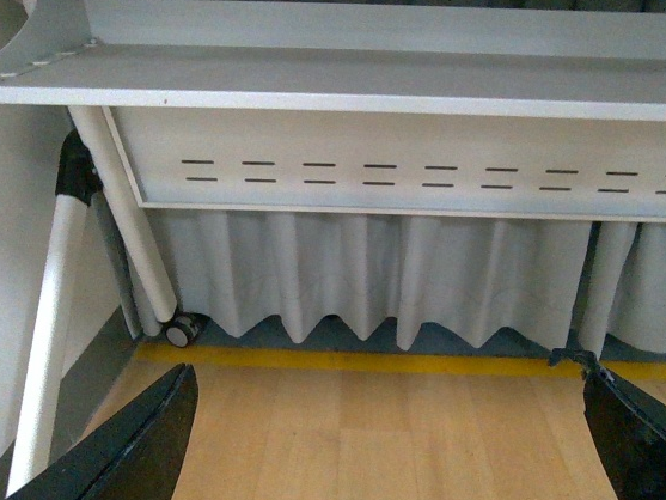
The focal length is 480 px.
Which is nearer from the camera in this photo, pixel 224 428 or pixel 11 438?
pixel 11 438

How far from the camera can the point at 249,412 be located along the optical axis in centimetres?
78.4

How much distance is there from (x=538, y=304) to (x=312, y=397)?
438 millimetres

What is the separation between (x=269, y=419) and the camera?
775 millimetres

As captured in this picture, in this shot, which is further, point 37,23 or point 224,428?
point 224,428

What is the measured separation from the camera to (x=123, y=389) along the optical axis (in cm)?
80.2

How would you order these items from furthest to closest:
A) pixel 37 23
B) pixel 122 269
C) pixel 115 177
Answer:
1. pixel 122 269
2. pixel 115 177
3. pixel 37 23

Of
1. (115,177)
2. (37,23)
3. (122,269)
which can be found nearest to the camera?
(37,23)

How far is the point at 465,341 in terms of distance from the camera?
36.34 inches

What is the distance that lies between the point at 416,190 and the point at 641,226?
0.39 metres

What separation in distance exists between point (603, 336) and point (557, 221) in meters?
0.26

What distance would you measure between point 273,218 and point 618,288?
630mm

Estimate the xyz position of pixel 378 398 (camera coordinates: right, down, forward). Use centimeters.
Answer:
(7.8, 25.6, 81.1)

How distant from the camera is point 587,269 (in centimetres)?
83.0

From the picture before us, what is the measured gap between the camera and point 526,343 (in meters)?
0.91

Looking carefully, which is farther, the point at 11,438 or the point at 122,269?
the point at 122,269

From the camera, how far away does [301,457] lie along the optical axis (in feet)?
2.37

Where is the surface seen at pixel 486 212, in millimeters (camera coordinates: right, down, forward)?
(237, -58, 739)

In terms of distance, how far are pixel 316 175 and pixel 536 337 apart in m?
0.51

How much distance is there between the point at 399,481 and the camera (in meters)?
0.69

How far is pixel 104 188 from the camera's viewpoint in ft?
2.36

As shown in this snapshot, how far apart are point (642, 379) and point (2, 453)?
38.82 inches

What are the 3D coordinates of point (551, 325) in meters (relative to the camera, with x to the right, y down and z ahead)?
(0.392, 0.136, 0.843)
